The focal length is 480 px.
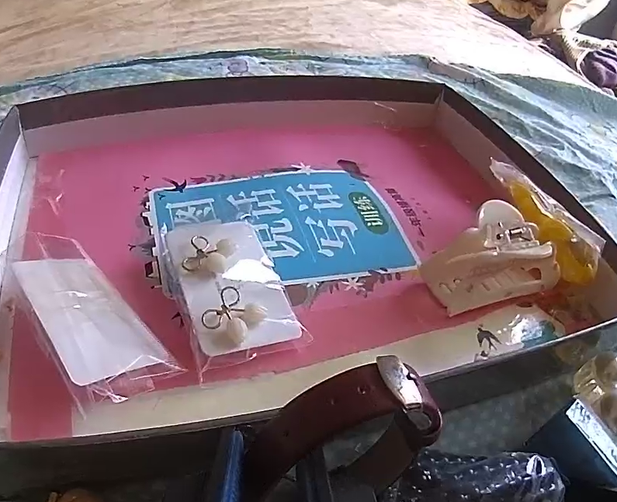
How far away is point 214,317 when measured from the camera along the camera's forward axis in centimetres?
17.3

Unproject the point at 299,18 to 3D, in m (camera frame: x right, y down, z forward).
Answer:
(-0.006, -0.310, 0.583)

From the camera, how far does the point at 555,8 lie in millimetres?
1443

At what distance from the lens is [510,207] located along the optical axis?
216mm

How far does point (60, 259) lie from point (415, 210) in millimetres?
182

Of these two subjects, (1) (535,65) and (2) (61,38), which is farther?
(1) (535,65)

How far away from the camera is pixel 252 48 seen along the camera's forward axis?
1.484 ft

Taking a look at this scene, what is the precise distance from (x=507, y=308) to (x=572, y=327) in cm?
4.0

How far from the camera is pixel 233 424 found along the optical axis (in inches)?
4.67

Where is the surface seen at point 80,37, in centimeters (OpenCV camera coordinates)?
(-24.7, -25.2, 46.1)

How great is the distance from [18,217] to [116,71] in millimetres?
208

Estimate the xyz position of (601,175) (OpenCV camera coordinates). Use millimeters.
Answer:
(245, -72, 345)

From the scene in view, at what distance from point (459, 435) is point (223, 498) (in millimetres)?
122

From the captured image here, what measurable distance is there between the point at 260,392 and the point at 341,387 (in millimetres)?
73

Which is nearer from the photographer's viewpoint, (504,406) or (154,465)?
(154,465)

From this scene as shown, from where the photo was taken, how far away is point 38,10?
23.03 inches

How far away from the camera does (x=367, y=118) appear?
336 millimetres

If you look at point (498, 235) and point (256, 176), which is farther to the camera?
point (256, 176)

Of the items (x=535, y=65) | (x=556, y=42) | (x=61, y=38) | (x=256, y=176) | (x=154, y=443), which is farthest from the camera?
(x=556, y=42)

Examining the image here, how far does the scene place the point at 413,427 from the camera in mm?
97

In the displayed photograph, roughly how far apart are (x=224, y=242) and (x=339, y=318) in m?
0.057

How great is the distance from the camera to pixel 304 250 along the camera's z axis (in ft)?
0.732

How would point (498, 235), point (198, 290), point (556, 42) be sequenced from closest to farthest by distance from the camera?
point (198, 290)
point (498, 235)
point (556, 42)
